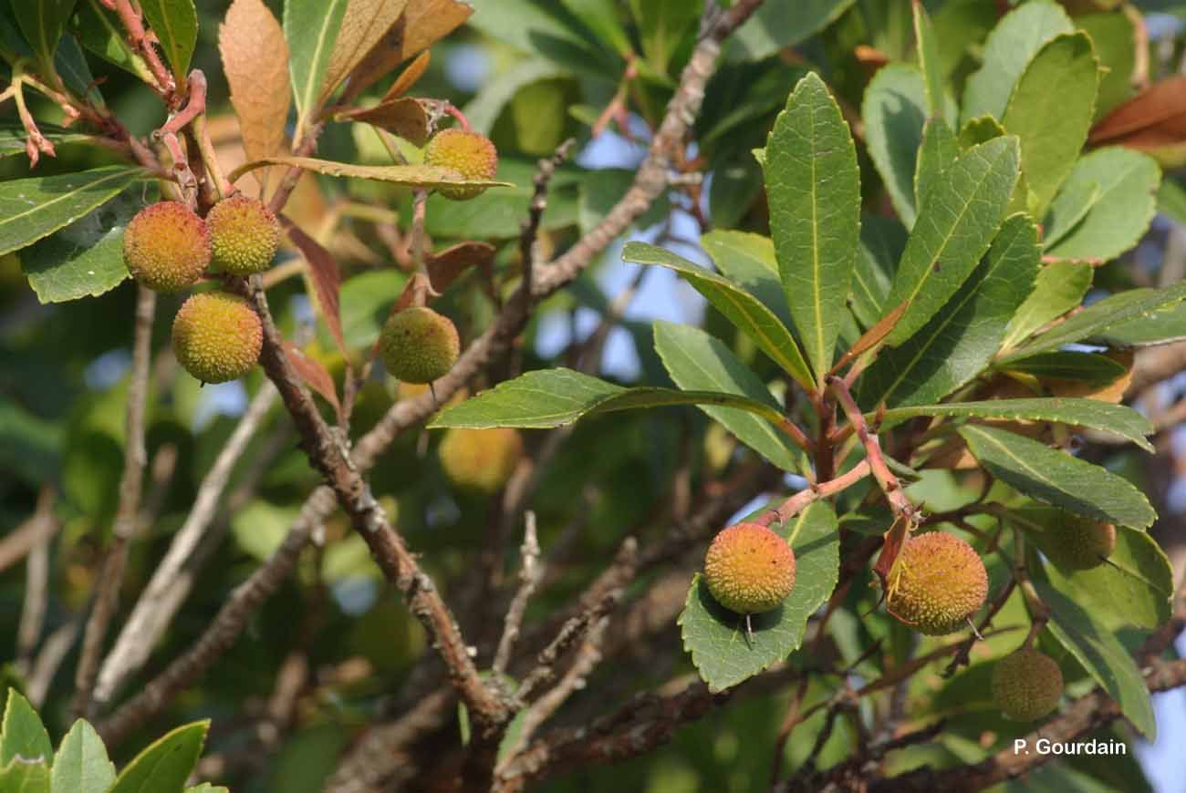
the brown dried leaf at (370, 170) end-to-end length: 0.045 m
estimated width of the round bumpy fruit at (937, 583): 0.016 m
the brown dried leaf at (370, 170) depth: 0.341 m
